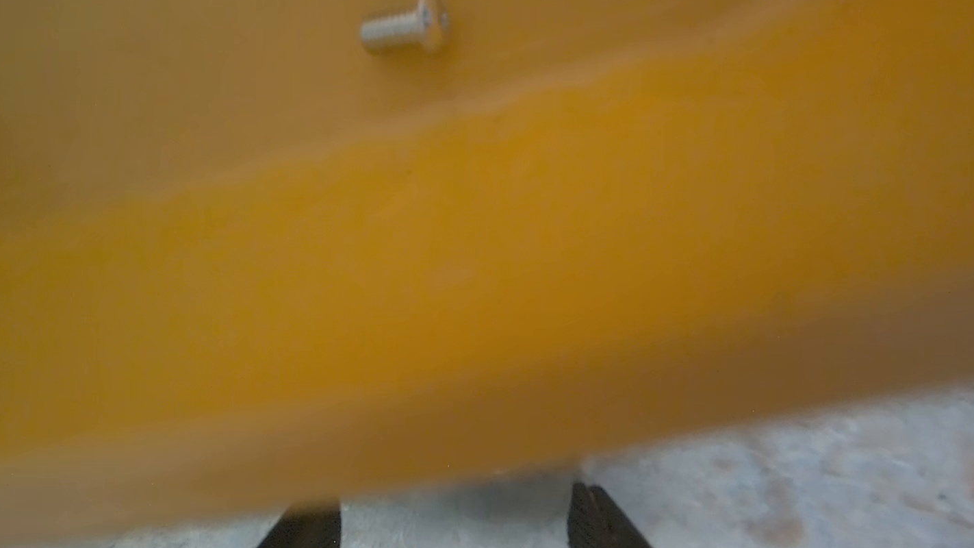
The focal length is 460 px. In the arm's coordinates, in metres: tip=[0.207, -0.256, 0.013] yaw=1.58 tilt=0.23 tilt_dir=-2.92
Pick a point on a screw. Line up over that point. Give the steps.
Screw: pixel (417, 27)
Going straight down, the gripper lands at: (458, 489)
Error right in the image ≈ -0.006 m
Error up in the image ≈ 0.085 m
Image right, in the arm's axes = (cos(yaw), sin(yaw)) = (cos(1.58), sin(1.58)) = (-0.009, 1.000)
Image up, in the arm's axes = (-sin(yaw), cos(yaw)) = (-1.000, -0.009)
Move = error right * image right + error up * image up = -0.006 * (-0.009, 1.000) + 0.085 * (-1.000, -0.009) = (-0.085, -0.007) m
New position = tip + move = (0.207, -0.256) + (-0.085, -0.007) = (0.122, -0.263) m
Length of the move = sqrt((-0.085)^2 + (-0.007)^2) = 0.085 m
Lined up to begin with (within 0.02 m)? 0.085 >= 0.02, so no
